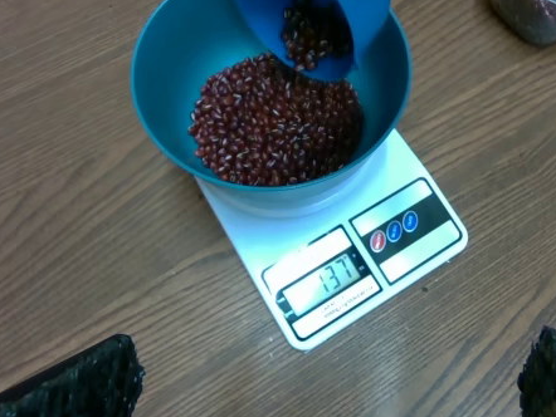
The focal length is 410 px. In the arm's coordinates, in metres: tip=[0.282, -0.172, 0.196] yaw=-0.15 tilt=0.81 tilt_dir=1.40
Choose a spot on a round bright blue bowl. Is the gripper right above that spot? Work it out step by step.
Round bright blue bowl: pixel (162, 101)
Going straight down, the gripper lands at: (328, 364)
Gap right in the picture ≈ -0.111 m
Gap up in the picture ≈ 0.157 m
Picture right, in the arm's axes = (cos(yaw), sin(yaw)) = (cos(-0.15), sin(-0.15)) = (0.989, -0.149)
Picture up, in the arm's axes = (-sin(yaw), cos(yaw)) = (0.149, 0.989)
Move = gap right · picture right + gap up · picture up = -0.111 · (0.989, -0.149) + 0.157 · (0.149, 0.989) = (-0.086, 0.172) m
Target = tip + move = (0.282, -0.172) + (-0.086, 0.172) = (0.196, 0.000) m
Length of the move = √((-0.086)² + 0.172²) = 0.192 m
Lined up (within 0.02 m)? 0.192 ≥ 0.02, so no
